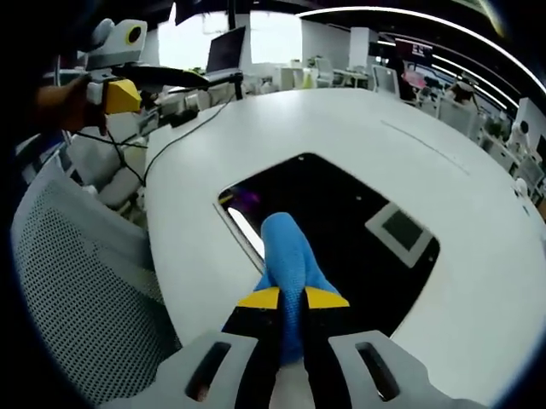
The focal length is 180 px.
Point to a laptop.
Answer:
[223, 47]

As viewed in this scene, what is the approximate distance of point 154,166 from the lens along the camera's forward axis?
0.928 feet

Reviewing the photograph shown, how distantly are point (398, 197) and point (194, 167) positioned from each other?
12.10 inches

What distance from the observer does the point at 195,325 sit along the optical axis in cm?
10.9

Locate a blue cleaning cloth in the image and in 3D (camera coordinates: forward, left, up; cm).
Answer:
(288,256), at (12.0, -0.3, -3.3)

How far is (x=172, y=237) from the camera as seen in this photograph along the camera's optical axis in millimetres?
170

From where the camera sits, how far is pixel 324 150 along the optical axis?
0.915 ft

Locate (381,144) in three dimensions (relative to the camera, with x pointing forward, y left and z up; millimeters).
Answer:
(305, -195, 128)

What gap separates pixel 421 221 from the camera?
0.17 m

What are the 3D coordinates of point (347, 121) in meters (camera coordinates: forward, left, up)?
(0.388, -0.158, 0.215)

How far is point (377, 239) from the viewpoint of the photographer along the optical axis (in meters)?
0.16

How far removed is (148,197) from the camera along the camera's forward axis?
0.22 metres

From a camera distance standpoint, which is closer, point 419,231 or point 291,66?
point 419,231

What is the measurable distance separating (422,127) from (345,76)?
344.2 cm

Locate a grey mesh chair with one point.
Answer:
(77, 290)

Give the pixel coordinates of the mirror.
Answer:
(341, 221)

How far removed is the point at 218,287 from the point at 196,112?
556mm

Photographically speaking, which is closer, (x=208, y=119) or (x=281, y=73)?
(x=208, y=119)

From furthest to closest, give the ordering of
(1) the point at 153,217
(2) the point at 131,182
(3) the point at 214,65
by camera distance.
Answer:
(2) the point at 131,182, (3) the point at 214,65, (1) the point at 153,217

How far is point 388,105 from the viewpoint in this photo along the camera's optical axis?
599 mm

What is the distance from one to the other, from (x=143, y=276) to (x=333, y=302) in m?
0.19
